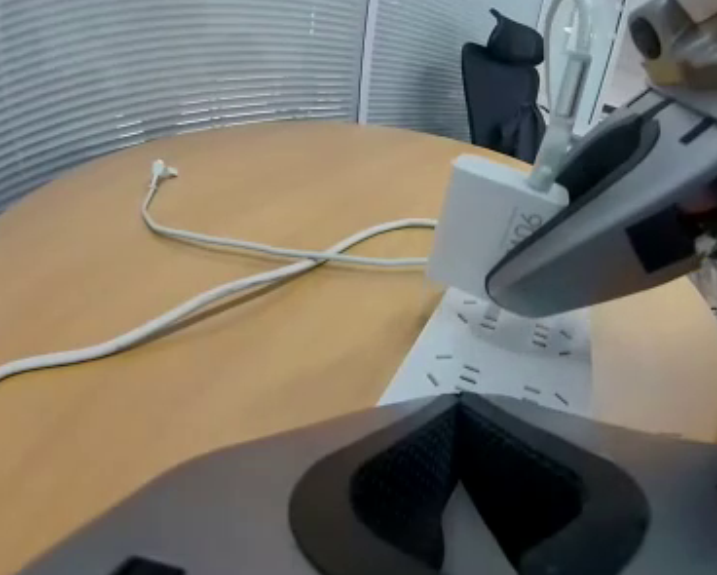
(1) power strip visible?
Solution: yep
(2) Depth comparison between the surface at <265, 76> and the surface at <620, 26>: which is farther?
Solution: the surface at <620, 26>
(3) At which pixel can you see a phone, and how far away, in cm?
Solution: no phone in this image
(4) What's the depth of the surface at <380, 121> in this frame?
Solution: approx. 90.6 centimetres
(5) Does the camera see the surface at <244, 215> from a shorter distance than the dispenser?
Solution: dispenser not visible
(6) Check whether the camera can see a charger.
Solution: yep
